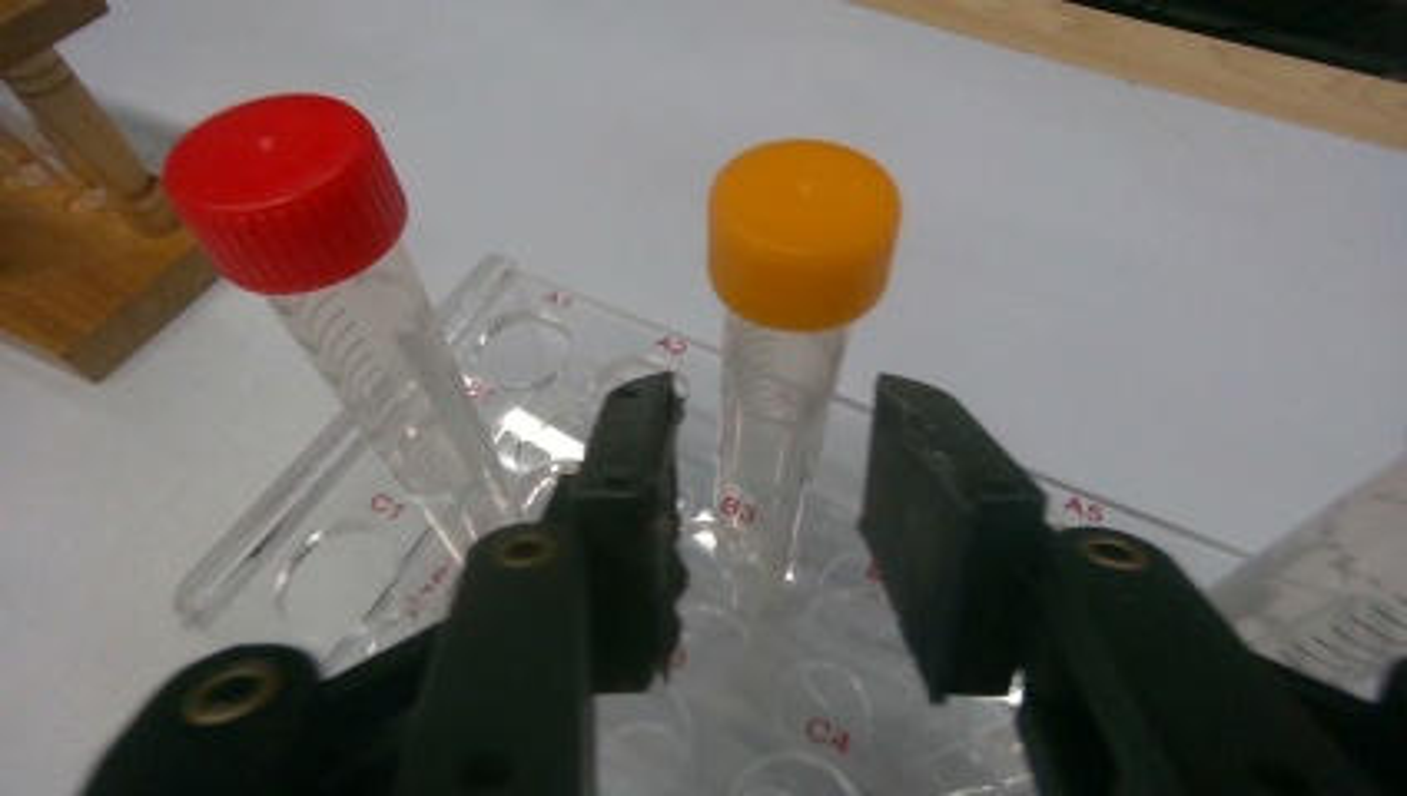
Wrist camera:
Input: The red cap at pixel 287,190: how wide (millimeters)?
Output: Roughly 19 millimeters
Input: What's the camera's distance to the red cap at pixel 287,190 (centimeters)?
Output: Roughly 6.8 centimeters
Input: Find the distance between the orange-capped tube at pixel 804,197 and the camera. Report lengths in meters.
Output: Roughly 0.076 meters
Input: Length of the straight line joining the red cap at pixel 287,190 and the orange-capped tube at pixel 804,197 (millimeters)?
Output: Roughly 51 millimeters
